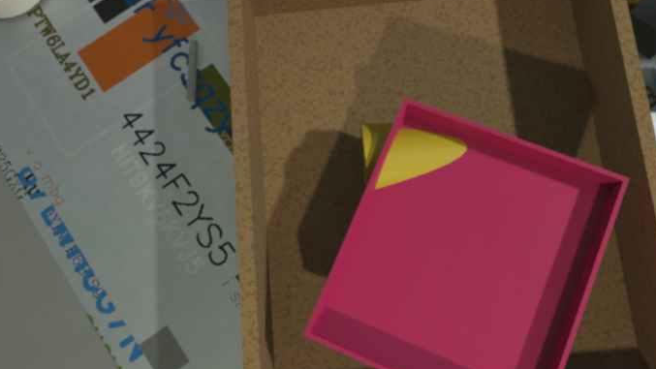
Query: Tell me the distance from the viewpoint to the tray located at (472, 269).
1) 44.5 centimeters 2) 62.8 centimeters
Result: 1) 44.5 centimeters
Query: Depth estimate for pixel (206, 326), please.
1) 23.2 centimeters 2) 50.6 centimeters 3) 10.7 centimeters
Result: 2) 50.6 centimeters
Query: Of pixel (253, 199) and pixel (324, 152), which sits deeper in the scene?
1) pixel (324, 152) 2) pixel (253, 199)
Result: 1) pixel (324, 152)
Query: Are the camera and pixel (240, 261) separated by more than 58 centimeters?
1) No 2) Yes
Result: 1) No
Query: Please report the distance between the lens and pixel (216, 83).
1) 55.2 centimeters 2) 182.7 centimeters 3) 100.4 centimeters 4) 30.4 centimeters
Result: 1) 55.2 centimeters
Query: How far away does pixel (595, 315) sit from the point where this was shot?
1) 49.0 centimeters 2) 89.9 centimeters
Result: 1) 49.0 centimeters
